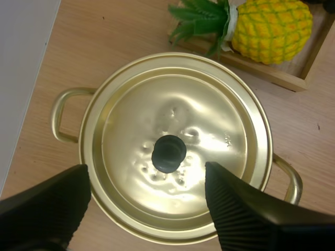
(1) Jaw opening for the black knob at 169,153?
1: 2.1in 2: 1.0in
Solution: 2: 1.0in
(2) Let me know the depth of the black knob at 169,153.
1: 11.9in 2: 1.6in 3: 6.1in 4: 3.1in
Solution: 3: 6.1in
